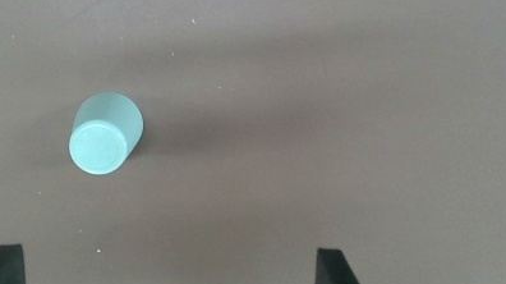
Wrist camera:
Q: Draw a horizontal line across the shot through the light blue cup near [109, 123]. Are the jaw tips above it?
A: No.
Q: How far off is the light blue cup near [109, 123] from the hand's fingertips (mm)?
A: It measures 326 mm.
